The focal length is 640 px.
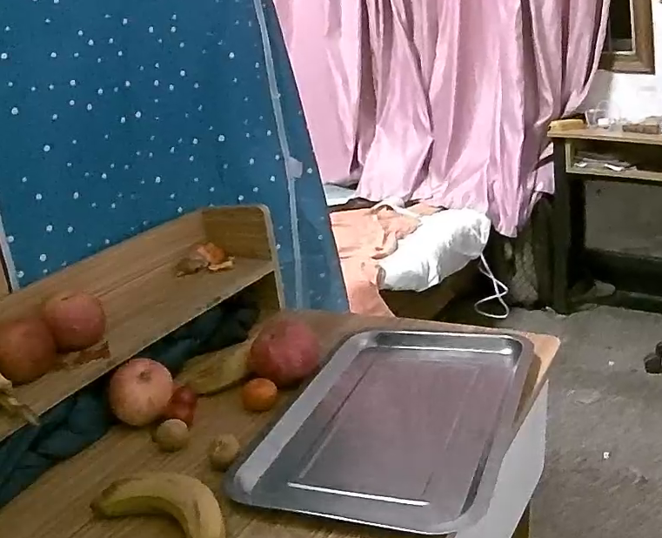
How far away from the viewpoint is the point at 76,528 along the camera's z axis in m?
0.457

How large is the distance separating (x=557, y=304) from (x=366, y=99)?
1210 millimetres

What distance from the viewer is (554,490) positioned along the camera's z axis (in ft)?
4.836

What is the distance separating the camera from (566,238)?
2.391 metres

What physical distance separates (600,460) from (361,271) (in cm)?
81.6

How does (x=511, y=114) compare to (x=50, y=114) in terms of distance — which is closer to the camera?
(x=50, y=114)

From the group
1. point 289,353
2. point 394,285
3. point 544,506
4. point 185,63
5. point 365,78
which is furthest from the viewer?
point 365,78

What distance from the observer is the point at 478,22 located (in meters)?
2.441

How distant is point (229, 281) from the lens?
771 mm

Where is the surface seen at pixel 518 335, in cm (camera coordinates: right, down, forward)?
(19.8, 6.7, 67.3)

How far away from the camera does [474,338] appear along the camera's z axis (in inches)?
25.73

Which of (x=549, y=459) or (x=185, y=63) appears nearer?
(x=185, y=63)

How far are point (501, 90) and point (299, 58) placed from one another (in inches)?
39.29

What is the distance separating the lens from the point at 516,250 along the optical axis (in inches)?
96.30

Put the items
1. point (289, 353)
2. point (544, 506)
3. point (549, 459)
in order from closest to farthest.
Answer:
point (289, 353)
point (544, 506)
point (549, 459)

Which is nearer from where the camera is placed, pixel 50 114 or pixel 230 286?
pixel 50 114

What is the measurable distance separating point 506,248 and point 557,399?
0.748 meters

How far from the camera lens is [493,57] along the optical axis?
7.918 ft

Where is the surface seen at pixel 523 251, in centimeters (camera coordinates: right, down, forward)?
(73.3, -8.4, 244.0)

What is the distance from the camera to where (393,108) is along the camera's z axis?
2.833 m

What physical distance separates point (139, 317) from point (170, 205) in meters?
0.184

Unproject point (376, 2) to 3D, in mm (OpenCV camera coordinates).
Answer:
(188, -1199, 2732)

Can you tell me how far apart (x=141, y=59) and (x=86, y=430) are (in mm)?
434
